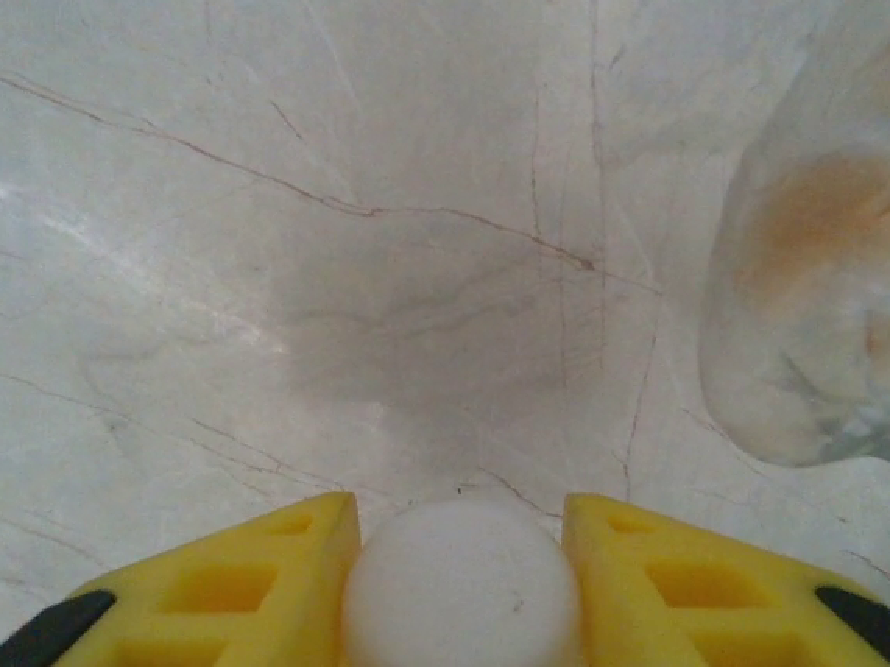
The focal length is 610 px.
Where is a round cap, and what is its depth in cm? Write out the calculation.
Pixel: (462, 586)
Endpoints: (348, 581), (574, 581)
Size in pixels = 574 − 348 = 226 px
Physical size ≈ 2.9 cm
Distance = focal length × physical size / size in pixels = 610 × 2.9 / 226 = 7.8 cm
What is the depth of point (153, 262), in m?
0.098
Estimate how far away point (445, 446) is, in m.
0.114
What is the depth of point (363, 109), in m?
0.090
